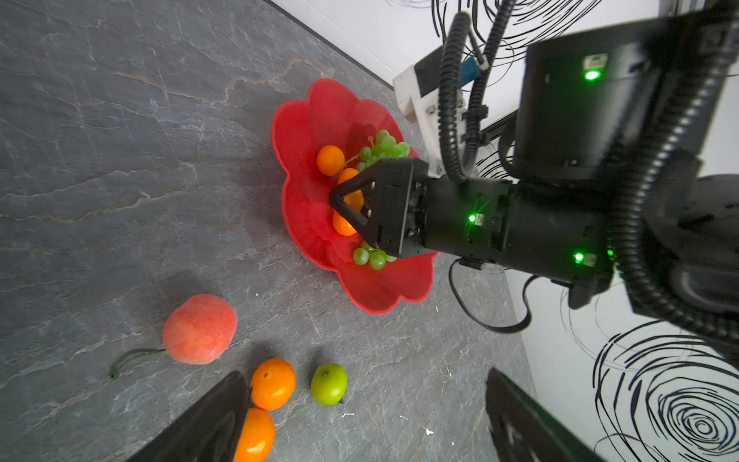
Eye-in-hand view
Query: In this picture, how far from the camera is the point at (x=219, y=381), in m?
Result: 0.191
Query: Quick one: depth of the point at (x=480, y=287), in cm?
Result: 53.1
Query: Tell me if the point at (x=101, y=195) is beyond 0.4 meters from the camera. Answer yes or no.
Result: No
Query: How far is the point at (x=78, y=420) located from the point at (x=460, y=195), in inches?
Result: 10.1
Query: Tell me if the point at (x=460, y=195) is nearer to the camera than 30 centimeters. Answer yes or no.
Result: Yes
